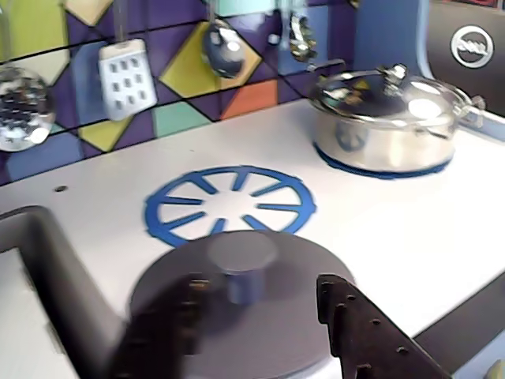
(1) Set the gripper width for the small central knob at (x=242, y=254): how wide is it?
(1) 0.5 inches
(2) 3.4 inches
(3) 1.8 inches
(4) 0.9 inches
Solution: (4)
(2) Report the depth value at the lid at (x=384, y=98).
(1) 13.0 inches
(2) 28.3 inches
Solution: (1)
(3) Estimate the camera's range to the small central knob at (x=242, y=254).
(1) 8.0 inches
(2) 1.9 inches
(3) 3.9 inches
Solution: (1)
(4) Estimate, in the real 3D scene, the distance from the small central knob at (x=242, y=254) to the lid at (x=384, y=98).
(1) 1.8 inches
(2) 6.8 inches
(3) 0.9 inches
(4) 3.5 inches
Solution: (2)
